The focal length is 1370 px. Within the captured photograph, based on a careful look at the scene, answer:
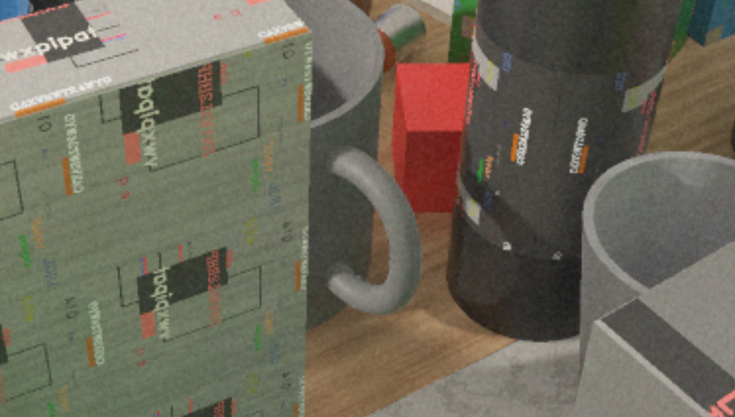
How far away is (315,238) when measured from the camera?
44.7cm

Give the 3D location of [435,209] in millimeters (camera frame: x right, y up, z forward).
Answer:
(26, 0, 522)

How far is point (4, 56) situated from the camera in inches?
11.69

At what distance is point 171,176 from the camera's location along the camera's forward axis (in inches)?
12.40

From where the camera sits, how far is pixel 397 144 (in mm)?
526

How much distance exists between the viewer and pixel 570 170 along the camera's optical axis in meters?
0.42

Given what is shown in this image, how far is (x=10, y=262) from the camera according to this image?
1.005 ft

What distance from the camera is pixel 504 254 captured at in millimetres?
454

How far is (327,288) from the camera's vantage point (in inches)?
18.42
